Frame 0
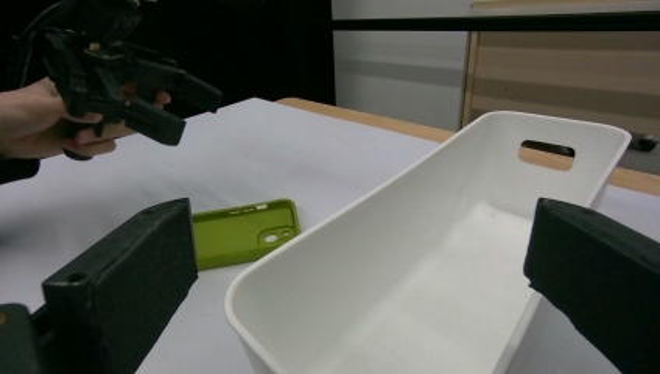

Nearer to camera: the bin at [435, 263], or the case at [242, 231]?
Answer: the bin
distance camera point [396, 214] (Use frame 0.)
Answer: about 21.7 cm
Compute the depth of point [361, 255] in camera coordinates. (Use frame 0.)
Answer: about 20.2 cm
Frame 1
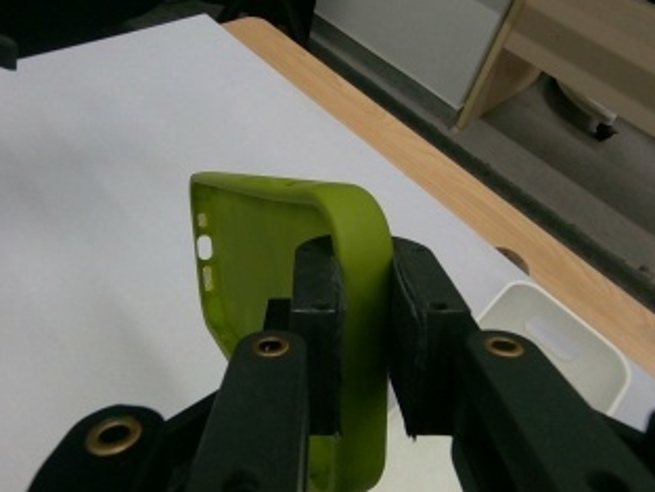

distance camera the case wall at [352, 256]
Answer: about 9.1 cm
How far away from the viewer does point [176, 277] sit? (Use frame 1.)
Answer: about 39.3 cm
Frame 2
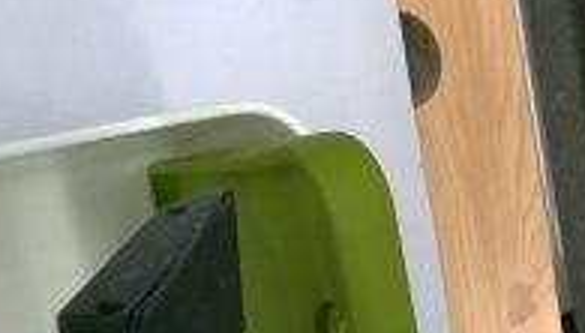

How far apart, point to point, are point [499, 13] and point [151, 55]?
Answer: about 20.3 cm
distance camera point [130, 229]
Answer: about 24.7 cm
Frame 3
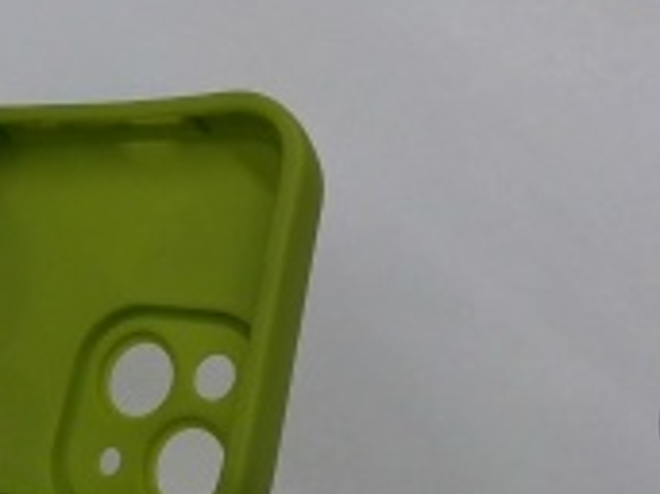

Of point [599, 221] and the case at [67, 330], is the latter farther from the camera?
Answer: nope
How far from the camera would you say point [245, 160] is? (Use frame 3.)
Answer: about 14.3 cm
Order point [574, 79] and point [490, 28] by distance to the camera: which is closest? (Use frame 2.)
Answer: point [490, 28]
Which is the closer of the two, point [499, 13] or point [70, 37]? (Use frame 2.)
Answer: point [70, 37]
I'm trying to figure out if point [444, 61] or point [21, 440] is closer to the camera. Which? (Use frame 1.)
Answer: point [21, 440]
